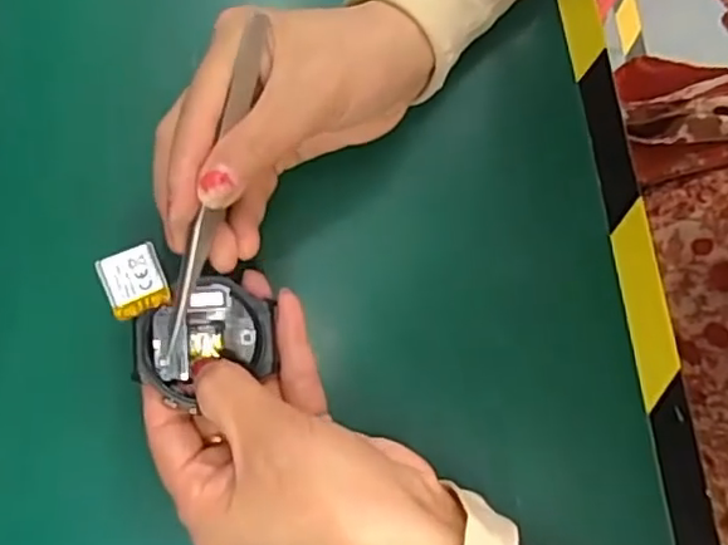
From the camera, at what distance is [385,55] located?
27.0 centimetres

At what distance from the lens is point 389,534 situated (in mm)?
228

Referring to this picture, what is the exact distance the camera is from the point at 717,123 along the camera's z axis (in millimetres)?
426

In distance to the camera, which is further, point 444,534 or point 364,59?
point 364,59

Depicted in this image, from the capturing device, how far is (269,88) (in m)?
0.251

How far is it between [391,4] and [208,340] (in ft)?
0.489

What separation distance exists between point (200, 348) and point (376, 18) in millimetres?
144

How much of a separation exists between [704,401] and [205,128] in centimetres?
30.1

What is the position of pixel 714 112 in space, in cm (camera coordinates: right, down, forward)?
(19.4, -9.3, 43.0)

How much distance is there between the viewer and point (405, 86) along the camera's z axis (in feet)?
0.938

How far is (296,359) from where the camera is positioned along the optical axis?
0.275m

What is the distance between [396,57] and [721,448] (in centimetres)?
27.1

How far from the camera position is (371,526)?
0.228 meters

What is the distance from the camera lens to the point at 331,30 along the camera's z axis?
0.863 ft

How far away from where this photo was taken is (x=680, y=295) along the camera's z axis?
1.357 feet

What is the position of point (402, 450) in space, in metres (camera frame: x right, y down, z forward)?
(0.012, 0.062, 0.265)

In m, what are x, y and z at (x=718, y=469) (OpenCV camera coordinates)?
(0.178, 0.098, 0.407)

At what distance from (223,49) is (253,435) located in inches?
5.33

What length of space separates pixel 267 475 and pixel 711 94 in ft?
1.156
